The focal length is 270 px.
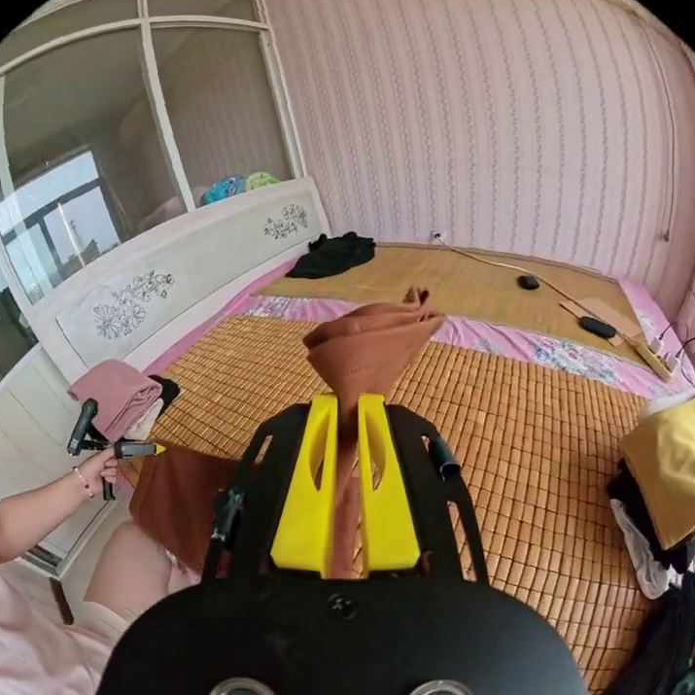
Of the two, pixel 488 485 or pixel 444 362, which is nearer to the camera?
pixel 488 485

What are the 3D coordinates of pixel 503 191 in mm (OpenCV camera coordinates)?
(872, -912, 1292)

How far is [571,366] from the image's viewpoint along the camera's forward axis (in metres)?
0.65

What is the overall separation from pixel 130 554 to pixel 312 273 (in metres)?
1.42

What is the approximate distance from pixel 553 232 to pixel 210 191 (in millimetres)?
2089

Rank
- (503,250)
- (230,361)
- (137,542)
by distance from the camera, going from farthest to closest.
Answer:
(503,250)
(230,361)
(137,542)

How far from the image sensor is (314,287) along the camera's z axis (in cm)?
136.4

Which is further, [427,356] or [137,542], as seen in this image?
[427,356]

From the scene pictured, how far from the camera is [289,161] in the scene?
68.76 inches

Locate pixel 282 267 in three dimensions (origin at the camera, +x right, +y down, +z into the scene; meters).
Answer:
(-0.396, -0.497, 1.637)

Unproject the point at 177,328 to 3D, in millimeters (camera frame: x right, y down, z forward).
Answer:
(-824, -119, 1188)

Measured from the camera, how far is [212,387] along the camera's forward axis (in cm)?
85.0

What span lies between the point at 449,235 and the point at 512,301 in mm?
825

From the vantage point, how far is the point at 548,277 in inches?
44.61

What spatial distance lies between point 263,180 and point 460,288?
1.44 meters

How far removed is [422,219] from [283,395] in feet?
4.82

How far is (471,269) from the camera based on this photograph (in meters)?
1.27

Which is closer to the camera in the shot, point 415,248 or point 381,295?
point 381,295

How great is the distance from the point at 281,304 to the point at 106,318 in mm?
803

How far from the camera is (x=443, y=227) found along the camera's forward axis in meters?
1.61

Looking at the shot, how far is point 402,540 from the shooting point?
0.180 feet

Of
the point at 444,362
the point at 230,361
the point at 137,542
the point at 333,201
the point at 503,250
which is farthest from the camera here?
the point at 333,201

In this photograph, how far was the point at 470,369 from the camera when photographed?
713 millimetres
